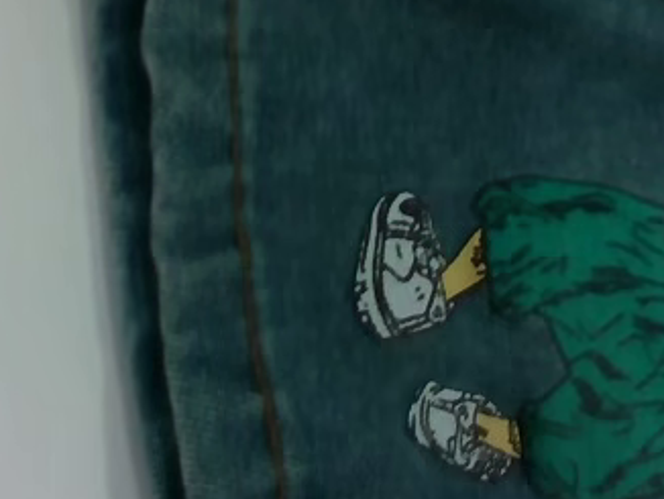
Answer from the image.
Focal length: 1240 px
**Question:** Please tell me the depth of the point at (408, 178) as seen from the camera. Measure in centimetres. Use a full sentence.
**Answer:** Looking through the camera, the point at (408, 178) is about 20.4 centimetres away.

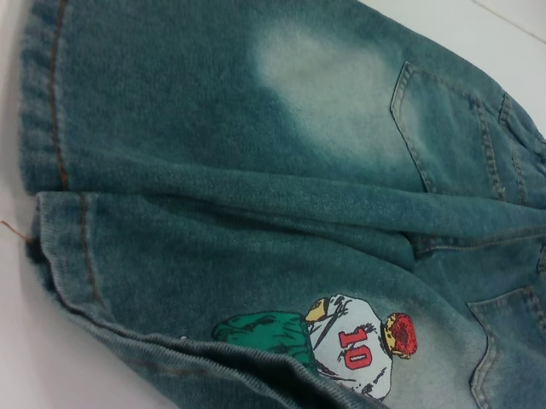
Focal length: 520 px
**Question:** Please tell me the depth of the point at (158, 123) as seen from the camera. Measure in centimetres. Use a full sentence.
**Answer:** Looking through the camera, the point at (158, 123) is about 23.8 centimetres away.

